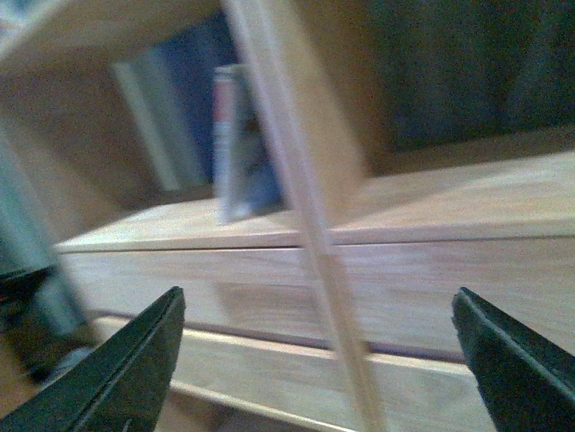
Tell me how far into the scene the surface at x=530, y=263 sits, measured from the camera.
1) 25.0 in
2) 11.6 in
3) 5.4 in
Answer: 2) 11.6 in
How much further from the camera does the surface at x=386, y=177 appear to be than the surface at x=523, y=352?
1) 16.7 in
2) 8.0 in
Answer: 1) 16.7 in
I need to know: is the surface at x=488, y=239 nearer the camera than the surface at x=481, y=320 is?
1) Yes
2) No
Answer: 2) No
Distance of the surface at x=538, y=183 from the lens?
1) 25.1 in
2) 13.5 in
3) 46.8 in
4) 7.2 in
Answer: 2) 13.5 in
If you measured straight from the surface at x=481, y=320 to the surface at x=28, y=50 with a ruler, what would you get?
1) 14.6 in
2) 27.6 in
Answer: 2) 27.6 in
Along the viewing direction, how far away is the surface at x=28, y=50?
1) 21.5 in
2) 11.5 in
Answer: 1) 21.5 in
